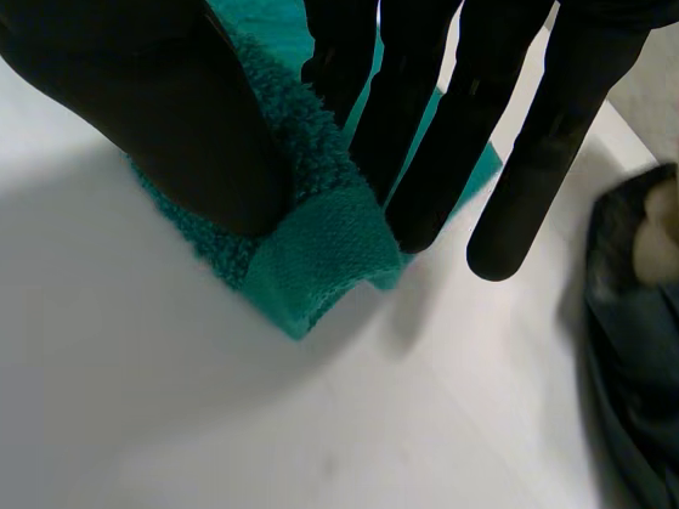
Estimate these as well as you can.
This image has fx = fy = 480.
Range to the spot at pixel [672, 43]? Answer: I'd say 513 millimetres.
Does the gap between the lens and the spot at pixel [435, 409] exceed 60 millimetres? True or false? Answer: True.
how far the spot at pixel [639, 334] from the spot at pixel [628, 299] Answer: ~14 millimetres
